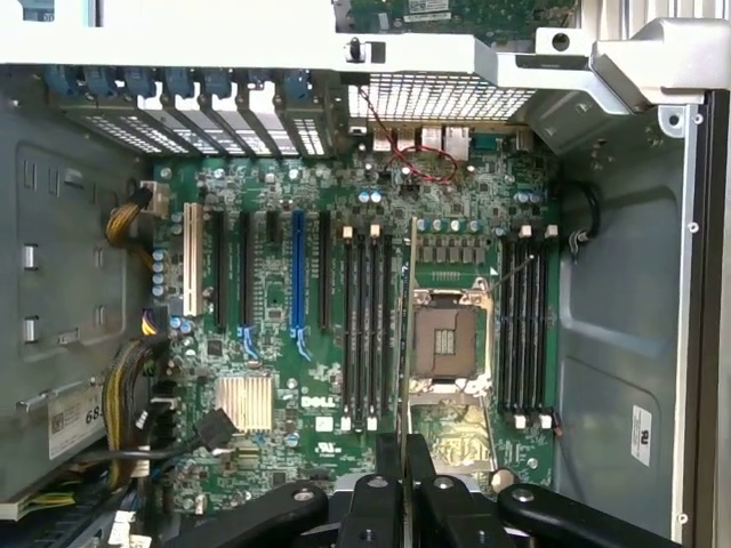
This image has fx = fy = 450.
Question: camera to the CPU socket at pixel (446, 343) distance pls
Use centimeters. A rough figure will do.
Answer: 36 cm

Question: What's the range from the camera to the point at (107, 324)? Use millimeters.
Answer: 306 mm

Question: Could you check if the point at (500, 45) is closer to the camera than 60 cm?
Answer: yes

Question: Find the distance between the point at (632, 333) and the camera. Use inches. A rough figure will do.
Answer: 10 in

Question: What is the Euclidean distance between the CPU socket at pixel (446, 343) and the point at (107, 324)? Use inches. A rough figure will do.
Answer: 10 in

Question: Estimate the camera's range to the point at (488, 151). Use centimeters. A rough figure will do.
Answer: 35 cm

